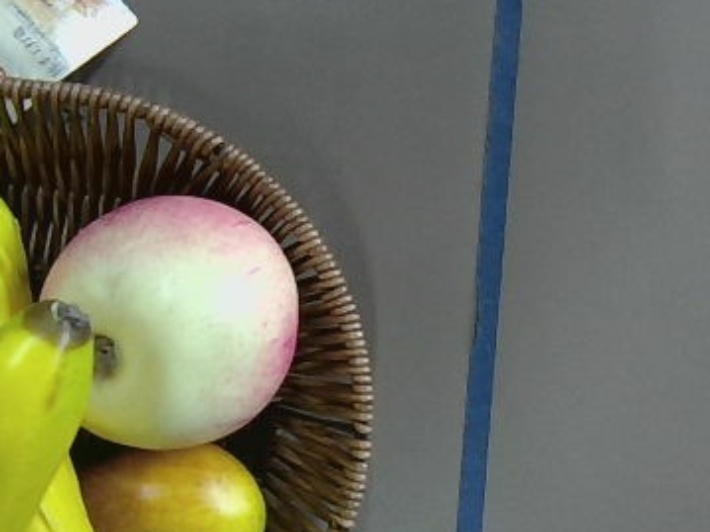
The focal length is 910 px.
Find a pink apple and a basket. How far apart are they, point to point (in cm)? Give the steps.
Pink apple: at (184, 285), depth: about 27.6 cm
Basket: at (70, 151), depth: about 33.1 cm
Gap across the image: about 7.2 cm
Depth gap = 33.1 - 27.6 = 5.5 cm
Total distance = sqrt(gap across the image^2 + depth gap^2) = sqrt(7.2^2 + 5.5^2) = 9.1 cm
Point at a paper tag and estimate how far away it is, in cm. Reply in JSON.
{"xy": [58, 12], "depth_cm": 34.9}
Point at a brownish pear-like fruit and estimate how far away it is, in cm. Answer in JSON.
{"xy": [177, 513], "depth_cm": 29.9}
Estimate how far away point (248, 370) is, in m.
0.286
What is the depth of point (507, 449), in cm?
35.8
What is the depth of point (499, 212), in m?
0.356
